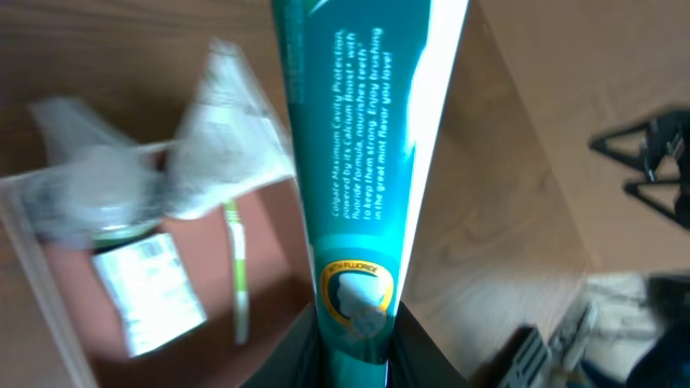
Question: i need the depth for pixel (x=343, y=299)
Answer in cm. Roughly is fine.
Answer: 7 centimetres.

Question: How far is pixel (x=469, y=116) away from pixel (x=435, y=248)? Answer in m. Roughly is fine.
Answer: 0.29 metres.

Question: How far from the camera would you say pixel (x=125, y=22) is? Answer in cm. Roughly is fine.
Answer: 36 centimetres.

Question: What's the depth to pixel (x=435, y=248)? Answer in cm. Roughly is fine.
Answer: 53 centimetres.

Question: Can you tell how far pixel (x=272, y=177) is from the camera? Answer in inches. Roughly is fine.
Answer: 8 inches.

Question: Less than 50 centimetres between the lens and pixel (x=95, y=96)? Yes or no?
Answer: Yes.

